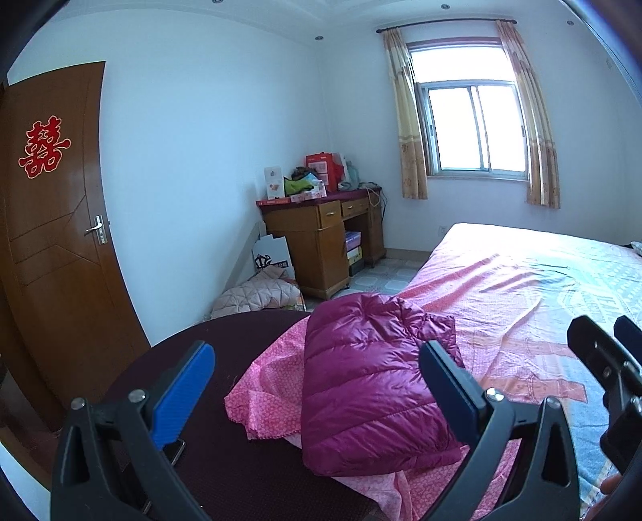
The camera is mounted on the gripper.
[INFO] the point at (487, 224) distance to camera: 181 centimetres
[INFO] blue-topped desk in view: no
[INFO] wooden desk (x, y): (321, 237)
